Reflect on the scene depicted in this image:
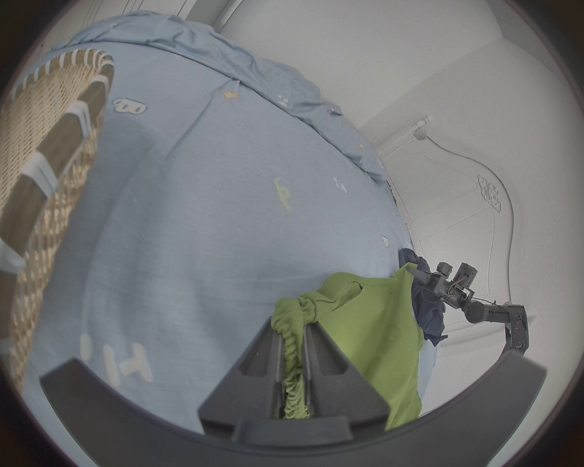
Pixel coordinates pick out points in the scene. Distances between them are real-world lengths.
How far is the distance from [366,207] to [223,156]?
1.276 ft

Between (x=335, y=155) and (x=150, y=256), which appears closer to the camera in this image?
(x=150, y=256)

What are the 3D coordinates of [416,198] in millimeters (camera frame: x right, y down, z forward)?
(787, -227, 823)

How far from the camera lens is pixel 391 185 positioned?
3.223ft

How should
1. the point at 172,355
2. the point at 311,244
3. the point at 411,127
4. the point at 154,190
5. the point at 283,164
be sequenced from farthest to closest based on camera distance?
the point at 411,127
the point at 283,164
the point at 311,244
the point at 154,190
the point at 172,355

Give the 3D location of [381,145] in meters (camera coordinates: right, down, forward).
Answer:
(0.736, -0.729, 1.094)

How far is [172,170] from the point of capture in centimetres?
11.6

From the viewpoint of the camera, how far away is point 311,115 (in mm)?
403

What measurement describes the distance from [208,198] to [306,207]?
0.446ft

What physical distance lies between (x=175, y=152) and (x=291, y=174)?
0.528 ft

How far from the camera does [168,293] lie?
85 mm

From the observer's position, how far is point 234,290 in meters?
0.12

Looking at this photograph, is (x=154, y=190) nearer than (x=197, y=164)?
Yes

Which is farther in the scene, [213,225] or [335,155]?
[335,155]

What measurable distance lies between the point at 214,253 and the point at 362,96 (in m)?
1.75

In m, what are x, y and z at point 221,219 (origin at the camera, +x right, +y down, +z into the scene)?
(-0.063, -0.013, 0.134)

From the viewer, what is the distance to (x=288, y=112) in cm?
36.3

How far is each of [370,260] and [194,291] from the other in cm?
30.6

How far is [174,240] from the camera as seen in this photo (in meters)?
0.10

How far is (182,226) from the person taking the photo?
0.355 ft

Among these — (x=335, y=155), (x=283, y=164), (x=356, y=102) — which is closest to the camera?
(x=283, y=164)

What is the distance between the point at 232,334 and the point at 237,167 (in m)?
0.17

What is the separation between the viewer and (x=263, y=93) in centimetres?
31.4
